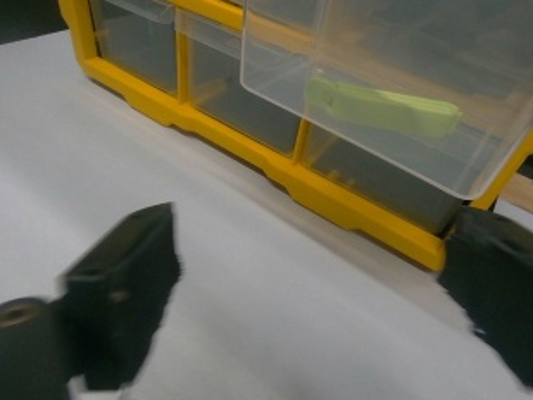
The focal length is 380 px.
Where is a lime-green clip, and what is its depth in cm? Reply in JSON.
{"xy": [407, 114], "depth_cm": 13.5}
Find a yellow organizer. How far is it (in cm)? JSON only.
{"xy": [150, 71], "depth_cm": 33.5}
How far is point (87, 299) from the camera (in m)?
0.064
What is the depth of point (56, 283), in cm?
21.8
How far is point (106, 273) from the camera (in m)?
0.064
